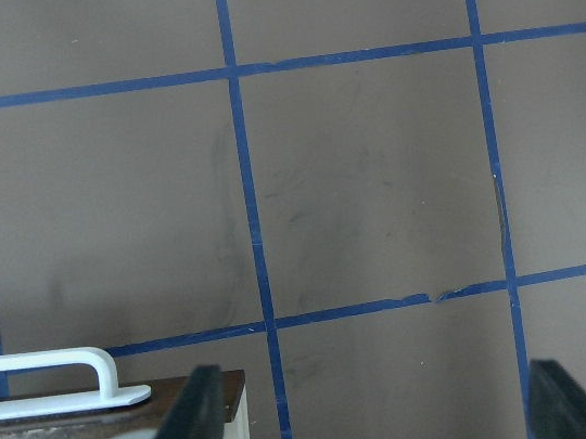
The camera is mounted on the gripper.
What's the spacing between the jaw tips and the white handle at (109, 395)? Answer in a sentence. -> The Euclidean distance from the gripper fingertips to the white handle at (109, 395) is 22.4 centimetres.
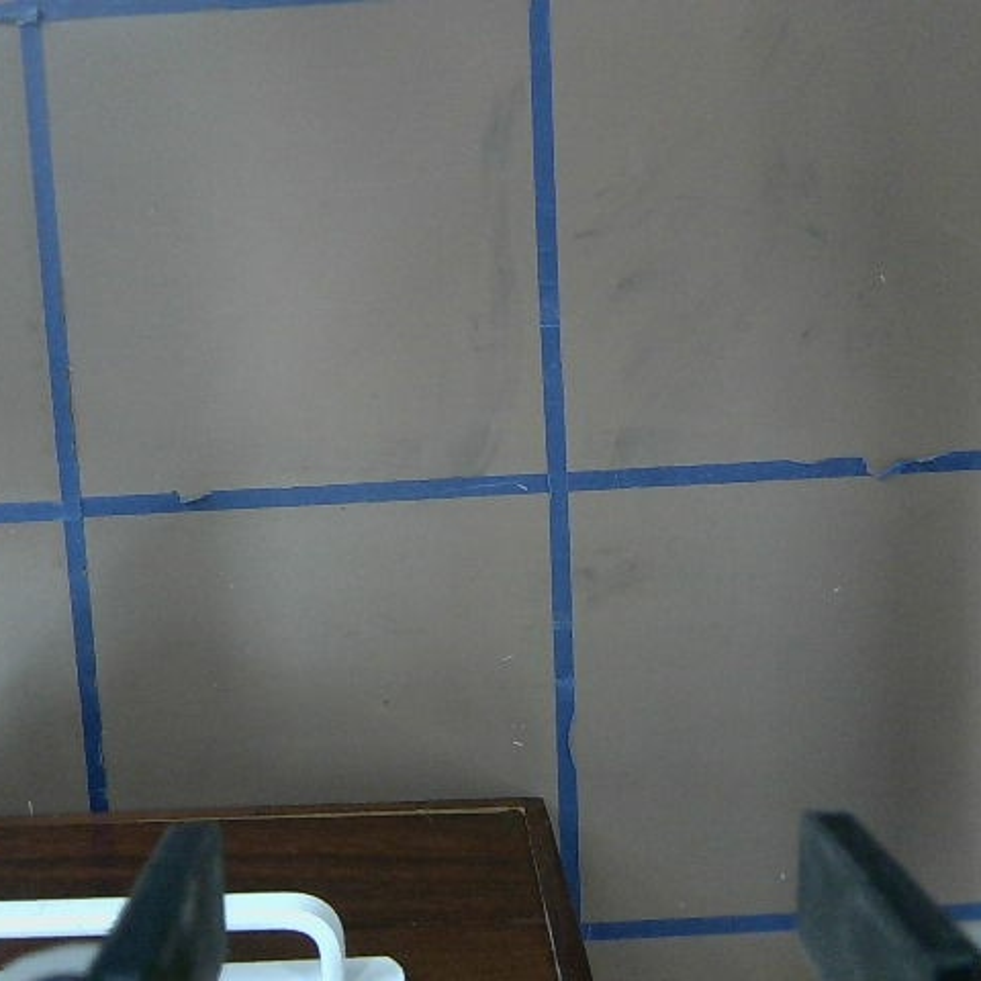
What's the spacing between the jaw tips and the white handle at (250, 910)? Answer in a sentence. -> The Euclidean distance from the gripper fingertips to the white handle at (250, 910) is 20.0 centimetres.
